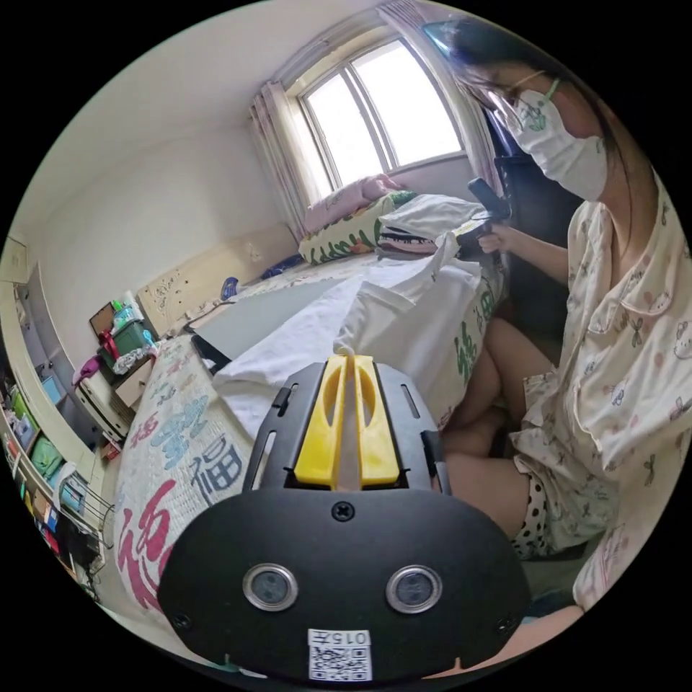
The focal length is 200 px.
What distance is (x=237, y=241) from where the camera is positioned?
9.032ft

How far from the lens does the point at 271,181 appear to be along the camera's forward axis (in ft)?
8.62

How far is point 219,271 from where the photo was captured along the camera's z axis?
2.61 m

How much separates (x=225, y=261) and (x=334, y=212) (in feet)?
6.61

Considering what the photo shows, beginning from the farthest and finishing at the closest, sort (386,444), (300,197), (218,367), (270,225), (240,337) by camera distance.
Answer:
(270,225) → (300,197) → (240,337) → (218,367) → (386,444)

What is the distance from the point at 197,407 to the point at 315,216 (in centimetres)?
236.9

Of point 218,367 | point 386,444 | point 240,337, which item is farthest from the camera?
point 240,337

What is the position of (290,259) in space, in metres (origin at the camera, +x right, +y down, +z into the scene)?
(-0.963, -1.524, 3.003)

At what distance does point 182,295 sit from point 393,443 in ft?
11.15

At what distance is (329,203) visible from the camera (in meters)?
1.78

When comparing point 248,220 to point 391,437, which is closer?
point 391,437

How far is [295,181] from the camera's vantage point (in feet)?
7.60

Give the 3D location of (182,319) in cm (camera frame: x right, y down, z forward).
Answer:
(-222.2, -45.2, 211.8)

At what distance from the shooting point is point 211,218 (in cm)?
237.7

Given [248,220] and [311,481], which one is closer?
[311,481]

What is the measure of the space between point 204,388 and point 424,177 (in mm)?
2210

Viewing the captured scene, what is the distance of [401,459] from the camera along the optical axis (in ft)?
0.22

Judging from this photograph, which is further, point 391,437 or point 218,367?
point 218,367

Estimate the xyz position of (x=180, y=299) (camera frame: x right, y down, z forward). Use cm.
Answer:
(-244.2, -78.4, 225.6)

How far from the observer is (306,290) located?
0.83m

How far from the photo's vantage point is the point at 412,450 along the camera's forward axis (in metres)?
0.07

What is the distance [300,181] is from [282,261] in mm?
1316

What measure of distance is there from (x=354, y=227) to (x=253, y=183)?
113.64 inches
